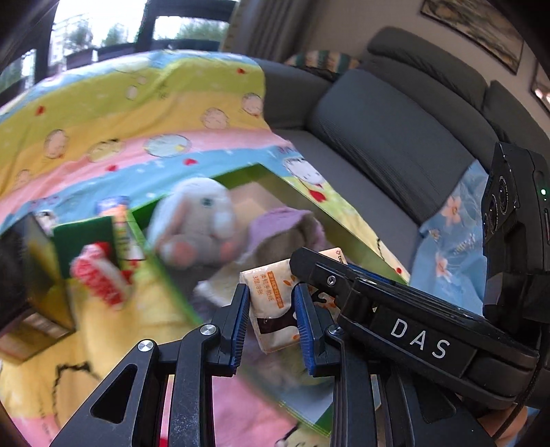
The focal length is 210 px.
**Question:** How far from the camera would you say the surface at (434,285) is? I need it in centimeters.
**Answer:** Approx. 42.1 centimeters.

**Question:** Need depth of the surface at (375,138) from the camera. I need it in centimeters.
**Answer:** Approx. 56.8 centimeters.

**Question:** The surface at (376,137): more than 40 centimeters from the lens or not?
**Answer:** Yep.

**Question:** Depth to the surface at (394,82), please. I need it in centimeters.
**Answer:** Approx. 55.3 centimeters.

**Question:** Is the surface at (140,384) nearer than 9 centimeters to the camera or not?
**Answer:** Yep.

